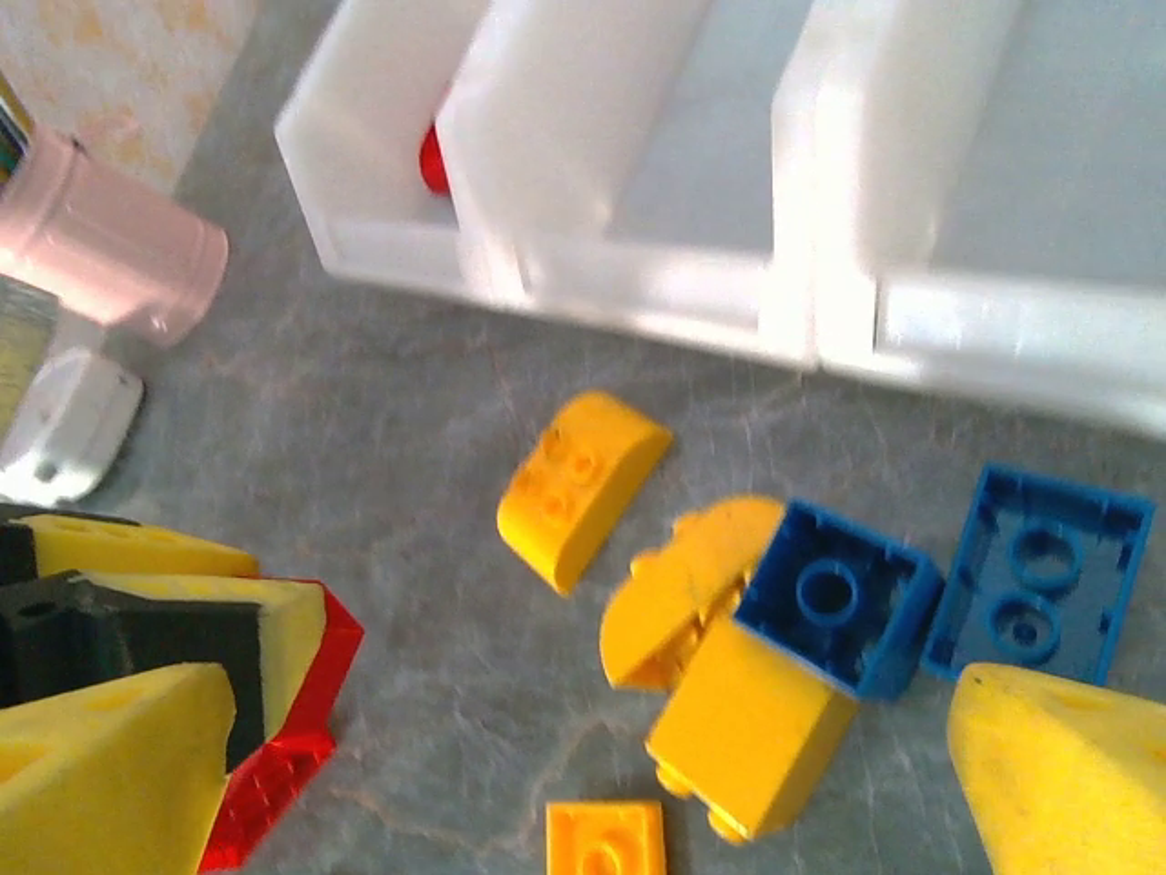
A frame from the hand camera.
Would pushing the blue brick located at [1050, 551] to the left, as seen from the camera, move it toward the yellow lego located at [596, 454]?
yes
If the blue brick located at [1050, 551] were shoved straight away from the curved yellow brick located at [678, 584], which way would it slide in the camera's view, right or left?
right
